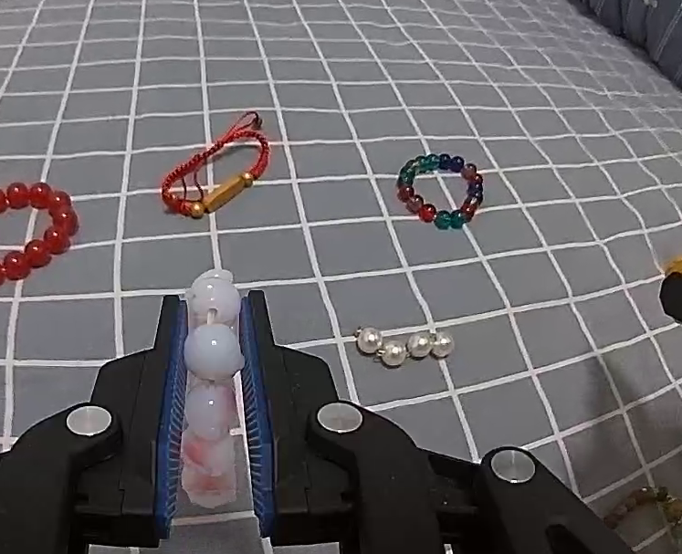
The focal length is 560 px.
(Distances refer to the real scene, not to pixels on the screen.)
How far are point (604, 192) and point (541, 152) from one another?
0.058 meters

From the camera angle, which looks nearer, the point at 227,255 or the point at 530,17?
the point at 227,255

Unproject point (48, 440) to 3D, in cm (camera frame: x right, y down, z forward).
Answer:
(-3.8, 2.4, 6.7)

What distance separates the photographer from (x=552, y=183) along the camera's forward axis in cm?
38.1

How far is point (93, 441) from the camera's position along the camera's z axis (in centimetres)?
7.0

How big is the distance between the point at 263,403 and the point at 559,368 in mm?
240

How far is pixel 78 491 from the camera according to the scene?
0.213ft

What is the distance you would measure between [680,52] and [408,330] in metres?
0.531

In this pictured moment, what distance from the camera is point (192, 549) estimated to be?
0.194 metres

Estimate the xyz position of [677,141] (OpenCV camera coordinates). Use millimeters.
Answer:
(328, -108, 455)

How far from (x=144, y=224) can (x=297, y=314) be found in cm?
9.5

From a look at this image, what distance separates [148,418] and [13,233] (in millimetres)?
234

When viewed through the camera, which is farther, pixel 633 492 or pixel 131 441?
pixel 633 492

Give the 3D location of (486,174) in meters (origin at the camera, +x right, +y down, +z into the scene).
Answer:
(0.101, -0.066, 0.373)

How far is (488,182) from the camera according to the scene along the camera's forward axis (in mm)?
369

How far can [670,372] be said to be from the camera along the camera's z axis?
29.9cm

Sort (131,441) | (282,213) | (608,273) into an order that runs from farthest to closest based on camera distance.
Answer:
1. (608,273)
2. (282,213)
3. (131,441)

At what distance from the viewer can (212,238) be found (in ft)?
0.943

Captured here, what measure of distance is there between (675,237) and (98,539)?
0.422m

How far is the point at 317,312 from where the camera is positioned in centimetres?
27.4

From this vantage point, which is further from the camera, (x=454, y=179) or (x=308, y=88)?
(x=308, y=88)

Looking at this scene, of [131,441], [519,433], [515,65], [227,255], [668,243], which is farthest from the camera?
[515,65]

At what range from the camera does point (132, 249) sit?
272 millimetres
